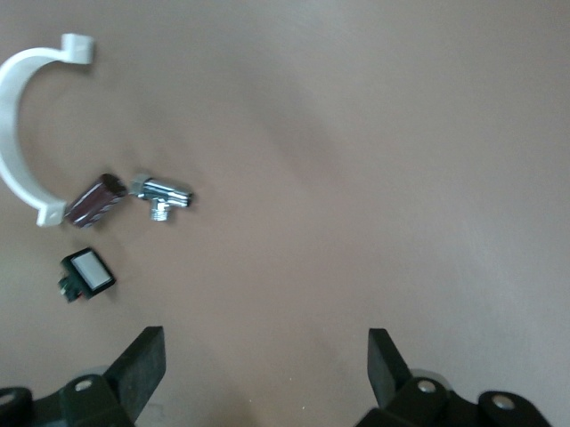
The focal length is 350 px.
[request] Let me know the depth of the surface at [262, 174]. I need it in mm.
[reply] 321 millimeters
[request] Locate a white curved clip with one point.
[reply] [8, 116]
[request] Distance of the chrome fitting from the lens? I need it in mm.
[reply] 328 millimeters
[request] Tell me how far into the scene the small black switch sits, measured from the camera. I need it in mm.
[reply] 358 millimeters
